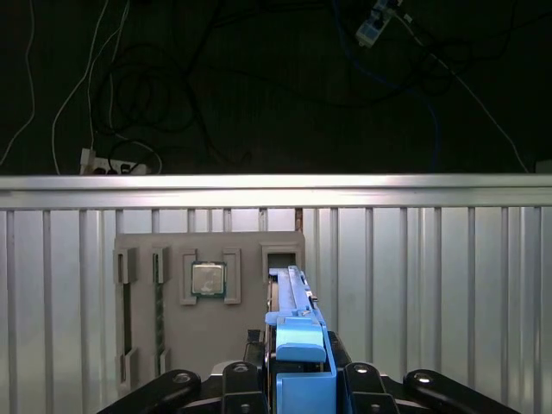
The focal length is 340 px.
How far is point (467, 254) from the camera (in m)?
0.389
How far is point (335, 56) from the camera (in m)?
1.209
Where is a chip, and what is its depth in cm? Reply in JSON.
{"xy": [208, 278], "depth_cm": 35.8}
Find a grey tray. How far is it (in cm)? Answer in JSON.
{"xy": [173, 354], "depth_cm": 37.0}
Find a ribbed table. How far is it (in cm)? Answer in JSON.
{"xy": [431, 294], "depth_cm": 38.8}
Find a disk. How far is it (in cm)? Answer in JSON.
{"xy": [292, 302], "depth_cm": 18.0}
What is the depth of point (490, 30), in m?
1.218
